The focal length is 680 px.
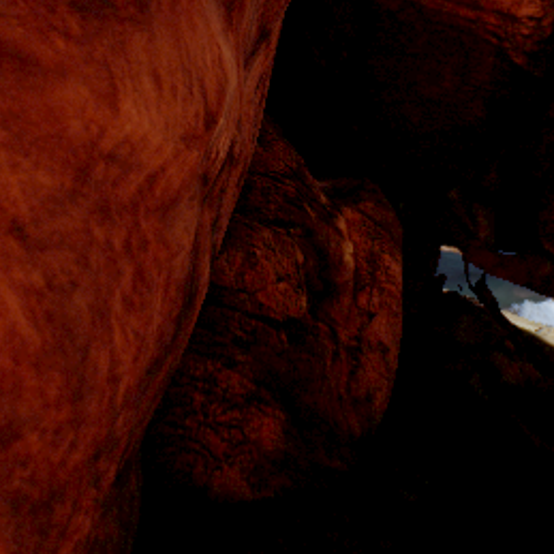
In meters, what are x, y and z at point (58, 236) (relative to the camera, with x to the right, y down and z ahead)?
(-2.33, -0.49, 7.54)

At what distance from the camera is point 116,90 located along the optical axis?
7.43m

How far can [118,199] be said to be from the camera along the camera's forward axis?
8.14 m

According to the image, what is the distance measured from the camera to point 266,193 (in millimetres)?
15098

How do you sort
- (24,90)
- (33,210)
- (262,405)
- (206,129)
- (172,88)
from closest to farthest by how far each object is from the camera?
(24,90) < (33,210) < (172,88) < (206,129) < (262,405)

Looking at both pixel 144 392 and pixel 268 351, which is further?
pixel 268 351

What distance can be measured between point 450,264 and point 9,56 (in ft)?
172

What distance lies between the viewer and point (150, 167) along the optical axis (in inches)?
325

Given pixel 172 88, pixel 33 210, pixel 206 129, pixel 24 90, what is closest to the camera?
pixel 24 90

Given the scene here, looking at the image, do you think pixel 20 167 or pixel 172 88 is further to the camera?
pixel 172 88

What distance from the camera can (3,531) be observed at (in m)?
7.57

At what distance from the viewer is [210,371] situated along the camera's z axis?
13.7 m

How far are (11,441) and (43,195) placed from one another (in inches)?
94.3

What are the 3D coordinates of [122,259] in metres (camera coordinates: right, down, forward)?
(-1.79, -0.26, 8.25)

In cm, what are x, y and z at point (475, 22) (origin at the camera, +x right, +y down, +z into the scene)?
(495, -631, 1590)

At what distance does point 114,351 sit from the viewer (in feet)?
27.0

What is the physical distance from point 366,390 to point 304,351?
1.77 m

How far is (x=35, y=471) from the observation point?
7683 millimetres

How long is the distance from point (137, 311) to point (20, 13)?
3.69 metres

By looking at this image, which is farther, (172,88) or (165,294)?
(165,294)

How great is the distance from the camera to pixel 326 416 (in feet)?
48.2

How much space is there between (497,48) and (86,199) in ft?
40.6

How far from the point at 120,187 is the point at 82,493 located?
3514mm
